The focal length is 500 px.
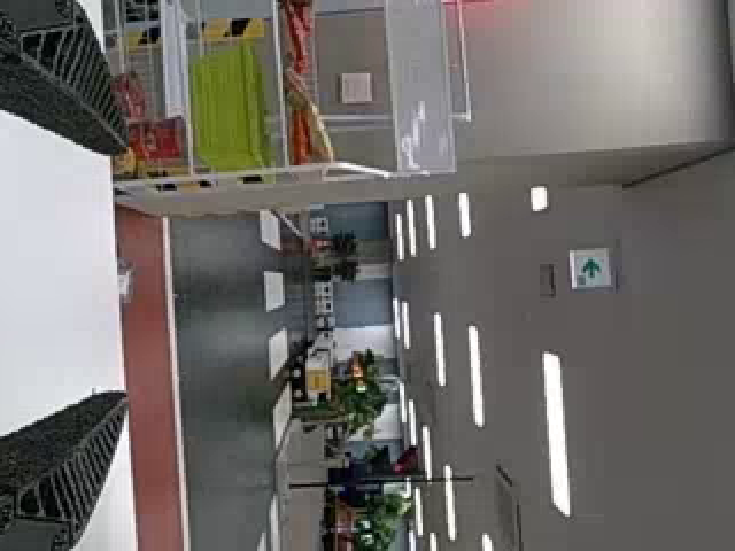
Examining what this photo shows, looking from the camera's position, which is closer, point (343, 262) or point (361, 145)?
point (361, 145)

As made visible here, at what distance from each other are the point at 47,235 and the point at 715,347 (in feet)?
8.93

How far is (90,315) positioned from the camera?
1.559 ft

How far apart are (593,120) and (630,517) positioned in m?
2.47

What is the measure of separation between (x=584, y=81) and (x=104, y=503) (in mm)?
2264

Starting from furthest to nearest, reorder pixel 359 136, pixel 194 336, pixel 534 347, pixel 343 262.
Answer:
pixel 343 262
pixel 534 347
pixel 194 336
pixel 359 136

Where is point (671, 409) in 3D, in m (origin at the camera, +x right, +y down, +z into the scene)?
(1.576, 0.701, 2.731)

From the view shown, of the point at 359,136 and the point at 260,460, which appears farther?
the point at 260,460

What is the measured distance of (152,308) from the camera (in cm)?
274.8

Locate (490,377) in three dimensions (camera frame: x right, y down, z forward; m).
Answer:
(1.436, 1.210, 6.048)

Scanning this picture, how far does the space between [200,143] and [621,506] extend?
132.68 inches

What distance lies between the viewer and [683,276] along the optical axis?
2.56 metres

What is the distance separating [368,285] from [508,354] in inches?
203.91

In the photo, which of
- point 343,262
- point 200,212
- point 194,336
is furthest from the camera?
point 343,262

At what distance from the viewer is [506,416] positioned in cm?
555.3

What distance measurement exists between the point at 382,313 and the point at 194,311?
6940mm

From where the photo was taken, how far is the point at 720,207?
7.528 feet

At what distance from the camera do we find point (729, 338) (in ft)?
7.53

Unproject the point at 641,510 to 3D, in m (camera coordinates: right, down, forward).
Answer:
(1.606, 1.388, 3.070)

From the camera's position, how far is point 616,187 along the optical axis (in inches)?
121.49

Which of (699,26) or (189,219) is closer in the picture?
(699,26)

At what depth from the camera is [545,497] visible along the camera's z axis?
14.970 feet

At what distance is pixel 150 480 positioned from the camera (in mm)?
2544
